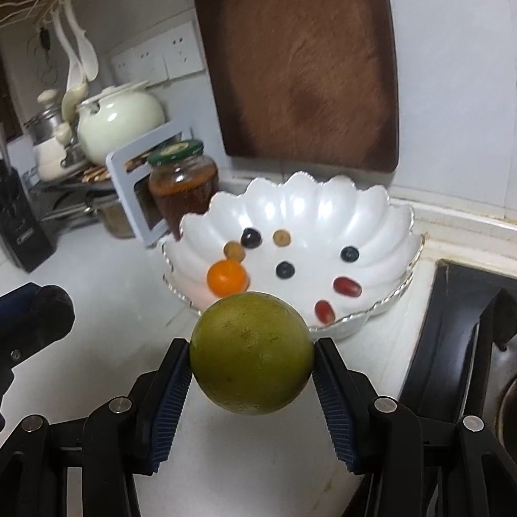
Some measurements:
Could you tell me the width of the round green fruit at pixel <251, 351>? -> Something like 4.5 centimetres.
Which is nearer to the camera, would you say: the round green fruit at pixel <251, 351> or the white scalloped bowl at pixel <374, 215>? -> The round green fruit is closest.
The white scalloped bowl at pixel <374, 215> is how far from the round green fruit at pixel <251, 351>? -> That's roughly 32.7 centimetres.
